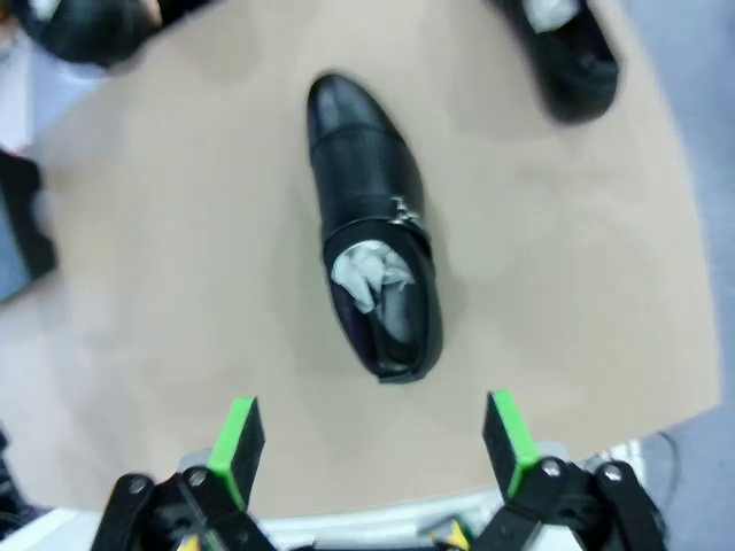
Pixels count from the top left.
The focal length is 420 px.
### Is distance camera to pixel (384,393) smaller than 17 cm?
No.

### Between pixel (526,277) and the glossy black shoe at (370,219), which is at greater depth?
Pixel (526,277).

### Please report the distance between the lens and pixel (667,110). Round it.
Approx. 30 cm.

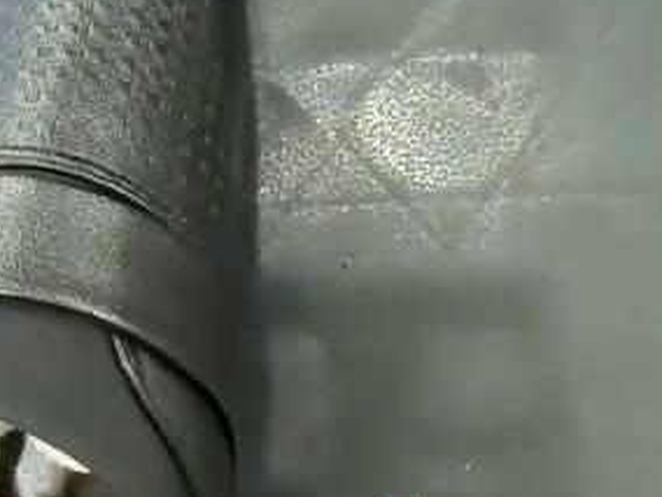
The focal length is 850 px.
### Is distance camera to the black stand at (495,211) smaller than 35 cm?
Yes.

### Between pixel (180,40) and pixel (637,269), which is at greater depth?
Pixel (637,269).

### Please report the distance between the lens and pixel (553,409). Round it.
Approx. 20 cm.

